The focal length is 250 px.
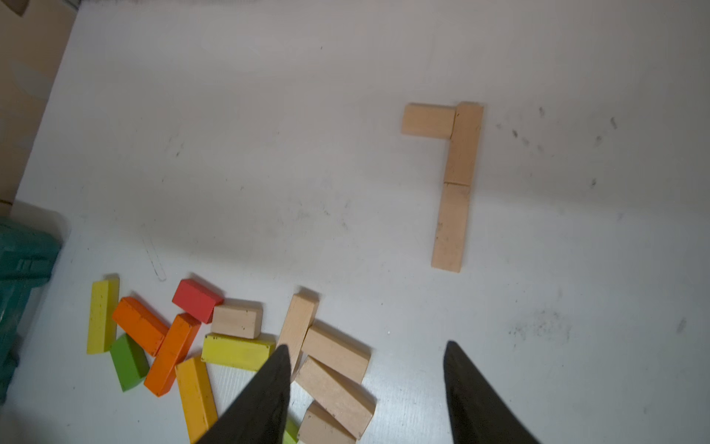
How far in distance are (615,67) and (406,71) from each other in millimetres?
249

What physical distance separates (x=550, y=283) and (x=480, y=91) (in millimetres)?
230

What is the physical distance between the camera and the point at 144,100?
417 millimetres

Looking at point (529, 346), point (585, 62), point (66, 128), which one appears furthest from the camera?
point (66, 128)

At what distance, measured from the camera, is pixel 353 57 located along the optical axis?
36.2cm

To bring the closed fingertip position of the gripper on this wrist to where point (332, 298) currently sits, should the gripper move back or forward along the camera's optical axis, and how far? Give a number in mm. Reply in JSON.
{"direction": "forward", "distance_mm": 210}

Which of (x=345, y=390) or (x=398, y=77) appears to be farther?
(x=398, y=77)

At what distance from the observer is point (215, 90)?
0.394 meters

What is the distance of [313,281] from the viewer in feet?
1.028

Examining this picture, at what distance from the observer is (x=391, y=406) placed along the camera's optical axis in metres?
0.275

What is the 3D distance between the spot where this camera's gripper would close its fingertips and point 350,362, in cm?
20.9

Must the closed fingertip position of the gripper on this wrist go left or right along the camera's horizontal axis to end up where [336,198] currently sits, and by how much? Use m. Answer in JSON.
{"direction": "left", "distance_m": 0.030}

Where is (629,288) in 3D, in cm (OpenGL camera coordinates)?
(28.0, -6.8, -25.7)

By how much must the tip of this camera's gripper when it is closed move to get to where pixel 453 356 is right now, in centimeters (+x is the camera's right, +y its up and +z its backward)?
(3.2, 0.6, 0.8)

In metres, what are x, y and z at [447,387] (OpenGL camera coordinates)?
(0.032, -0.058, -0.091)

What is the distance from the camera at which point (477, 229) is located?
29.2cm

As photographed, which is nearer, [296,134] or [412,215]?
[412,215]

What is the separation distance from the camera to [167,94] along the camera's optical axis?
0.411m

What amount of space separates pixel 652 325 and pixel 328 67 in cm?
47.2

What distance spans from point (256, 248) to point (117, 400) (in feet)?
0.859

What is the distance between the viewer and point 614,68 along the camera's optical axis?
0.981 ft

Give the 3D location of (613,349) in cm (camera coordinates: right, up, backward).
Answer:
(25.6, -12.4, -25.0)

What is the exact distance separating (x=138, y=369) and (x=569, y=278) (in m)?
0.529

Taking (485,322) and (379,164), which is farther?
(379,164)

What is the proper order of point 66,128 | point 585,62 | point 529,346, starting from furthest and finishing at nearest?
point 66,128 → point 585,62 → point 529,346

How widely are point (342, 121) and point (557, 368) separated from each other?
1.191 ft

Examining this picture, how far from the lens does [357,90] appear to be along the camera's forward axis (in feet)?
1.150
